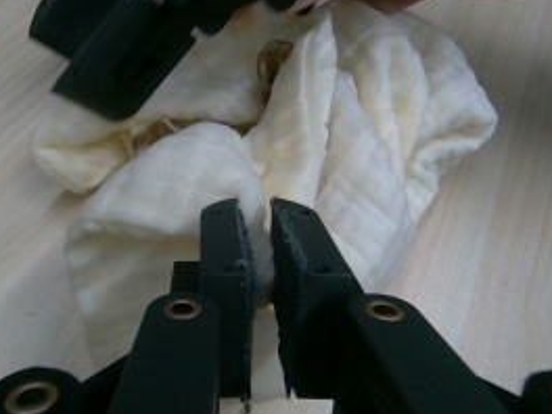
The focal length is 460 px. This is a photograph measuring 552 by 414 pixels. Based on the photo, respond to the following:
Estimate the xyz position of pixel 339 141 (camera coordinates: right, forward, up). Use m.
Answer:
(0.017, 0.125, 0.018)

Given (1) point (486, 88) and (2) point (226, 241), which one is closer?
(2) point (226, 241)

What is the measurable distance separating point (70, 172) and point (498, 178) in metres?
0.189

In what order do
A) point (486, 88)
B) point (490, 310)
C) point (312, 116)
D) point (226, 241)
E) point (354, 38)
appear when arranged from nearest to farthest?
1. point (226, 241)
2. point (312, 116)
3. point (354, 38)
4. point (490, 310)
5. point (486, 88)

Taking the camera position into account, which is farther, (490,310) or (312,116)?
(490,310)

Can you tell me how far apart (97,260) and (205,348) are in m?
0.039

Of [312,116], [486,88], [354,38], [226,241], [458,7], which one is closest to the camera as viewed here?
[226,241]

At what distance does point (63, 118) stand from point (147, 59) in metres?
0.043

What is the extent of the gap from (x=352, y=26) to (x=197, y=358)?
13.9 centimetres

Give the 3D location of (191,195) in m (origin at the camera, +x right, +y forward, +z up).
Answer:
(-0.017, 0.087, 0.002)

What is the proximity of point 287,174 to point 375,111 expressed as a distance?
0.050 m

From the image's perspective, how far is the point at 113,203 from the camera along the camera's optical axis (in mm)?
83

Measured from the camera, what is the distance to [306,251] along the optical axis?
82 mm

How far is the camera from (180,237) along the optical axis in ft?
0.281

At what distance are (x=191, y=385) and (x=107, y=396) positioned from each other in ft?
0.049

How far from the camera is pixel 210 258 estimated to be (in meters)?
0.076

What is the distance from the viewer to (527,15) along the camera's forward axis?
302mm

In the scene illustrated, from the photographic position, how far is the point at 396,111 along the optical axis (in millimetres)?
156

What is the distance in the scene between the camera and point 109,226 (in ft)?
0.272

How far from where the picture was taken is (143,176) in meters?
0.087

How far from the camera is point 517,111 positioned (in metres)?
0.252

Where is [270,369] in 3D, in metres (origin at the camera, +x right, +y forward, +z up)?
(-0.001, 0.096, -0.034)

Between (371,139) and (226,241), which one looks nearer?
(226,241)
